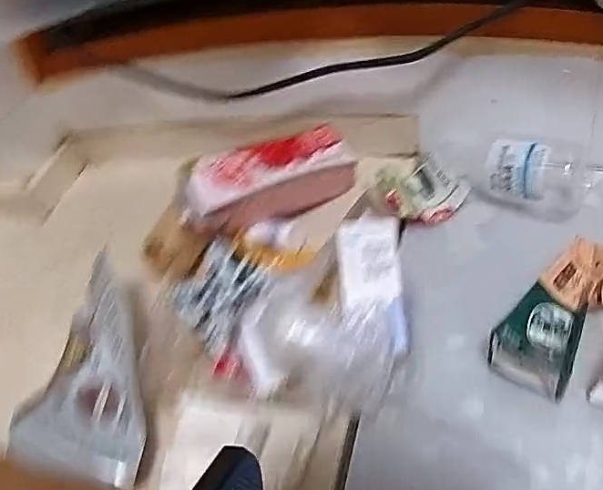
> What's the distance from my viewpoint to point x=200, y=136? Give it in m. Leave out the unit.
0.536
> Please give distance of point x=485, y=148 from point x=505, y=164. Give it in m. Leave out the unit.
0.061
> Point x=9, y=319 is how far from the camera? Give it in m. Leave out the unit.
0.462
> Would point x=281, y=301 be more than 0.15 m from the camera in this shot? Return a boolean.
True
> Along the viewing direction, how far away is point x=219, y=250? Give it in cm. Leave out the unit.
39.9
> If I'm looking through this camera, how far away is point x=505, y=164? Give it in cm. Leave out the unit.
38.4
